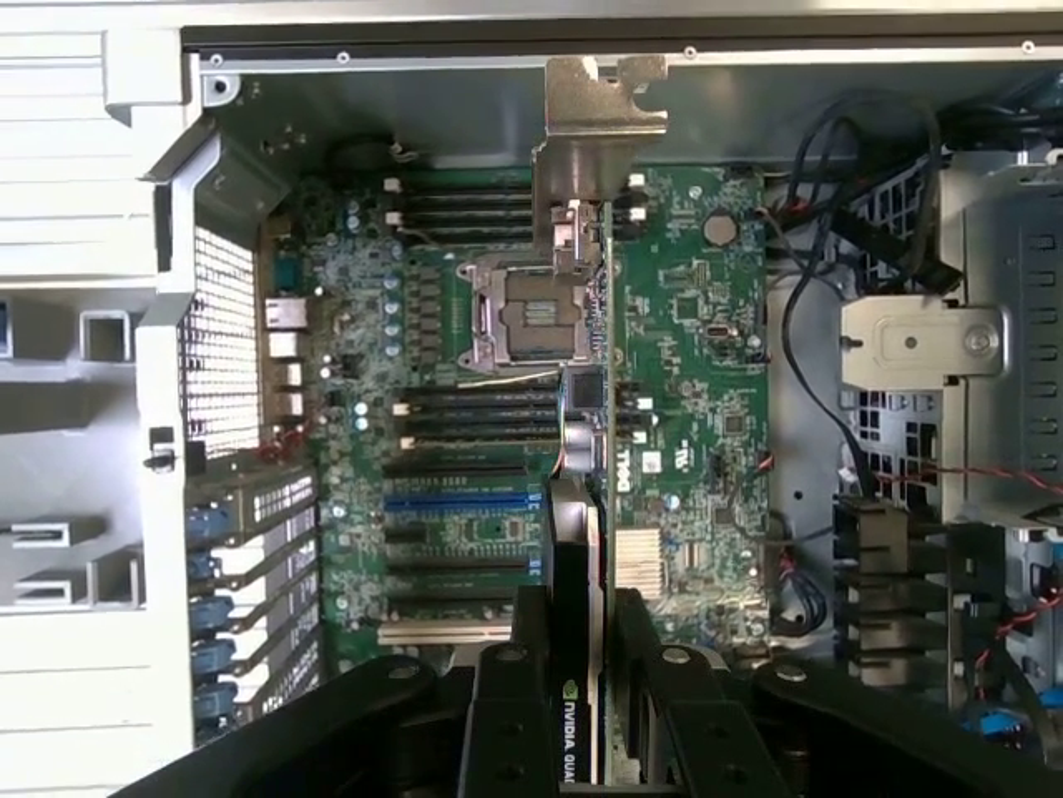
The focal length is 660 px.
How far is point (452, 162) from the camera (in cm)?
40.1
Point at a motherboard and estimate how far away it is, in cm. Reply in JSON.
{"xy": [470, 369], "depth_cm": 40.7}
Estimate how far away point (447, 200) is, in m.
0.404
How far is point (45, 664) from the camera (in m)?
0.434
